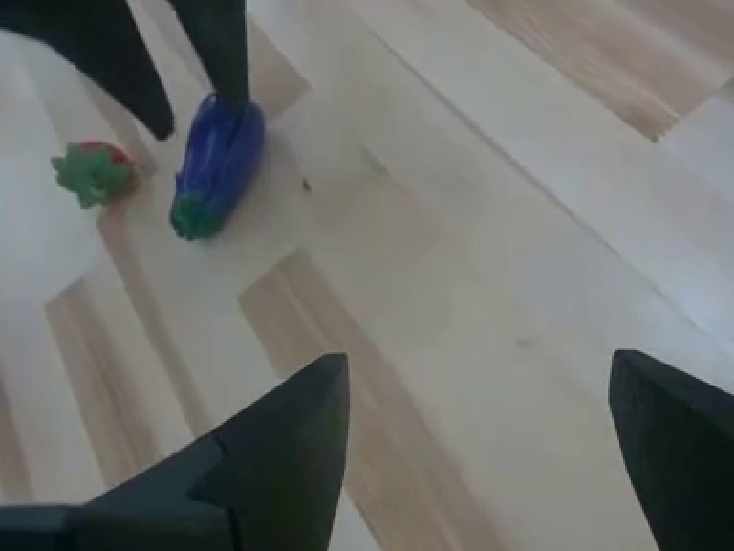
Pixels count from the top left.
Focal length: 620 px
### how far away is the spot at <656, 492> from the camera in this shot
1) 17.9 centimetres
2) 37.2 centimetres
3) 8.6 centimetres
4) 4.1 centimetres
3

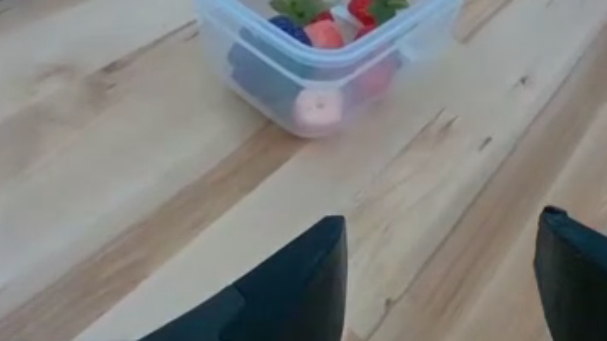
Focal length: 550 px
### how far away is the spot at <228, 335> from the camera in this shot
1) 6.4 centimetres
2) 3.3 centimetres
1

